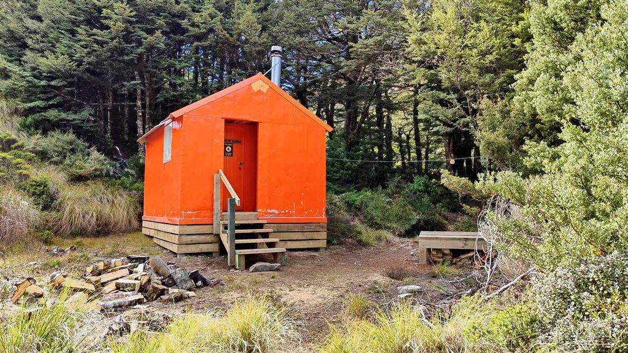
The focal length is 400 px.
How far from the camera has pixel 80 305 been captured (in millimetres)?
2910

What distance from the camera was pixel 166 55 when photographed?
623 inches

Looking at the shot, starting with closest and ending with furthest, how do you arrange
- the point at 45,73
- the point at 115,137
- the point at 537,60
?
the point at 537,60 → the point at 45,73 → the point at 115,137

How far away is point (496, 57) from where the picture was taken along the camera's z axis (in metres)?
8.91

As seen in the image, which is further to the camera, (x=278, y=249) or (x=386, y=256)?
(x=386, y=256)

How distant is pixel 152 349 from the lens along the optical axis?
2377mm

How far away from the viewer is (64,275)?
499 cm

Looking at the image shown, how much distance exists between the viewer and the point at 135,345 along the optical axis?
2.44 meters

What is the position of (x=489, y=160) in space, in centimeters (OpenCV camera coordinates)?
(376, -33, 846)

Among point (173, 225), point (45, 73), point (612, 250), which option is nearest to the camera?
point (612, 250)

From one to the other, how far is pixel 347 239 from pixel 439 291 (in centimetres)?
541

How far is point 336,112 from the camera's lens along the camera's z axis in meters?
19.5

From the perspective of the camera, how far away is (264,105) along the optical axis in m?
7.84

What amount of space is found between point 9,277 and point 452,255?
606cm

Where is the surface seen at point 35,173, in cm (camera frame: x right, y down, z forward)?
(-647, -8, 920)

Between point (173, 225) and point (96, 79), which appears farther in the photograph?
point (96, 79)

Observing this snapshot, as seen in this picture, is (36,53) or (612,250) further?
(36,53)

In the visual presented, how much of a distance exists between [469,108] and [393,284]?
6.54m

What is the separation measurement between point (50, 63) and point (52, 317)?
1297 cm

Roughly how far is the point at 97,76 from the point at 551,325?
16080 millimetres

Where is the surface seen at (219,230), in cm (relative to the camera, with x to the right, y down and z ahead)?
(-169, 96, 705)

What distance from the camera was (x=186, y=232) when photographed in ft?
22.7

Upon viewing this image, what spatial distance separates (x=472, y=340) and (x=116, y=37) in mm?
14980
